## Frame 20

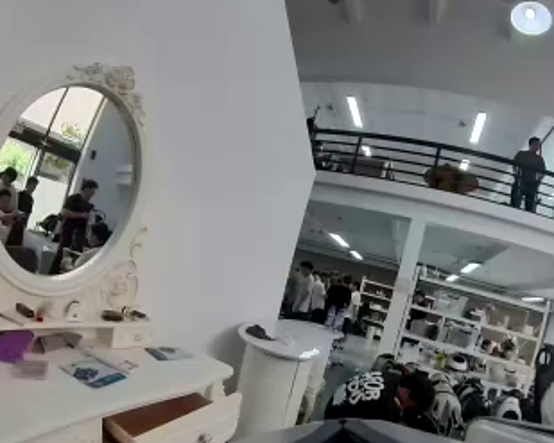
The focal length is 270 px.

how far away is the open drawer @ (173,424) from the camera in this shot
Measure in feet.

Approximately 1.7 ft.

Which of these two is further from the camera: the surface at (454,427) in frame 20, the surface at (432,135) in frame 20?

The surface at (432,135) in frame 20.

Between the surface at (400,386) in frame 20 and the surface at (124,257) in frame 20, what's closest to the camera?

The surface at (124,257) in frame 20.

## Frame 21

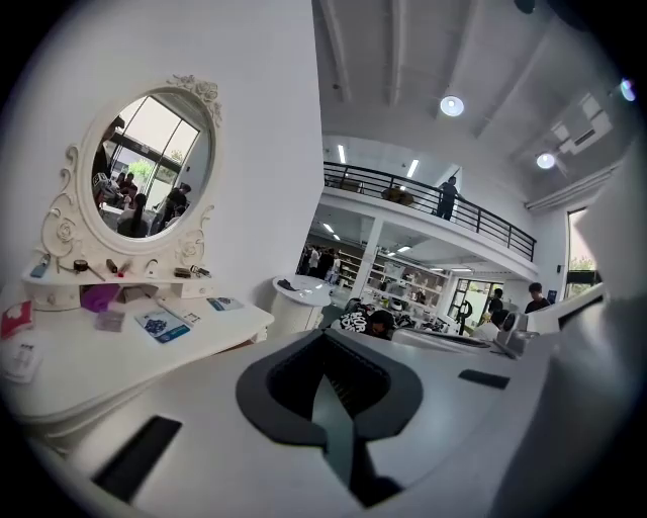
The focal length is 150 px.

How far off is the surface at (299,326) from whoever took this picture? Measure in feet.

Approximately 3.8 ft.

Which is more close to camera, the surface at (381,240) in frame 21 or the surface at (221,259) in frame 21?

The surface at (221,259) in frame 21.

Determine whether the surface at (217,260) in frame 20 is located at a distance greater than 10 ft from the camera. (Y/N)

N.

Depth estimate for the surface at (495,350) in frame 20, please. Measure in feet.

Approximately 8.6 ft.

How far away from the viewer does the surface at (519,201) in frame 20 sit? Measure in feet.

Approximately 9.7 ft.

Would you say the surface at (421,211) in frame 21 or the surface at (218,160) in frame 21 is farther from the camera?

The surface at (421,211) in frame 21.

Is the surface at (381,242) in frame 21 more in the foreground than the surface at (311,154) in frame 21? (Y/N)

N.

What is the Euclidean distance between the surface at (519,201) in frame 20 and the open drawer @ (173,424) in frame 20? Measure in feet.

Approximately 14.6 ft.

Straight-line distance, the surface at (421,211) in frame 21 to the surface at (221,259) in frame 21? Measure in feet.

Approximately 12.4 ft.

